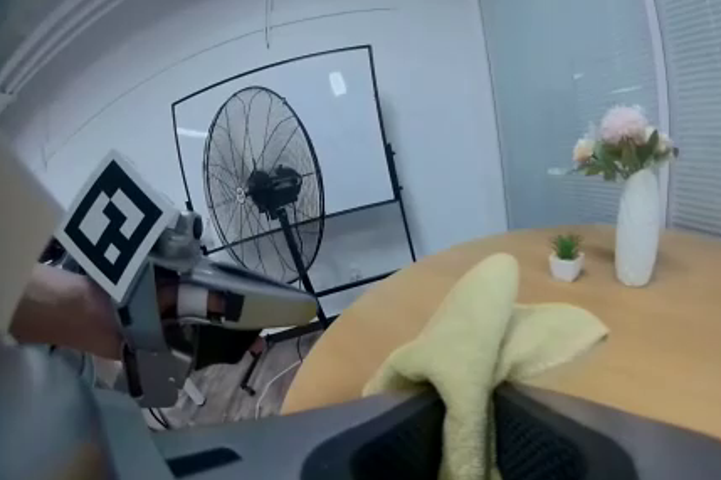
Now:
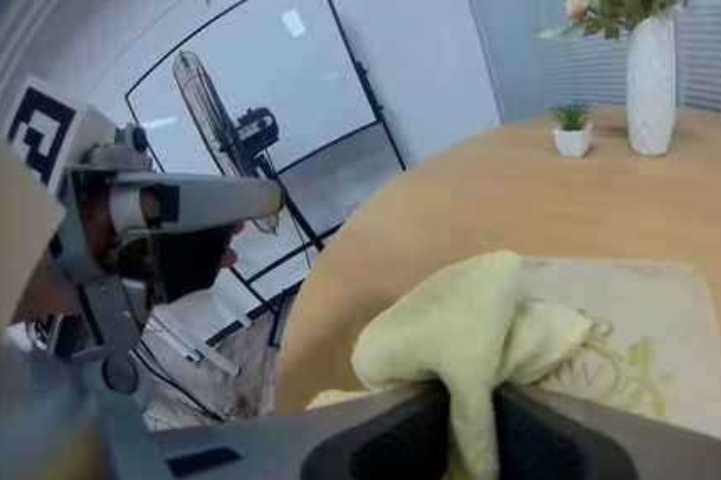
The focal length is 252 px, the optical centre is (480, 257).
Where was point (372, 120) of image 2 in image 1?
[390, 197]
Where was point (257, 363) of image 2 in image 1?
[225, 399]
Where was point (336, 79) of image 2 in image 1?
[366, 154]
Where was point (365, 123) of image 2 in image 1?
[383, 199]
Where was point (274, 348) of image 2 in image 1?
[247, 391]
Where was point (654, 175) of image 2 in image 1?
[632, 307]
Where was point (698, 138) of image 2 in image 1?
[679, 266]
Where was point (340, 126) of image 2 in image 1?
[359, 199]
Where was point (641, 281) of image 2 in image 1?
hidden
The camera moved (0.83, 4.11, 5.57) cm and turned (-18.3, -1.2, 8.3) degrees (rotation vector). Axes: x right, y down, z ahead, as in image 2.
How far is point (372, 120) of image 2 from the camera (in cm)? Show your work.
Same point in image 1: (390, 197)
Lens distortion: too large to triangulate
Depth ≈ 117.6 cm
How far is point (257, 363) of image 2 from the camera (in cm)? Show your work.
Same point in image 1: (225, 399)
Lens distortion: too large to triangulate
Depth ≈ 125.2 cm
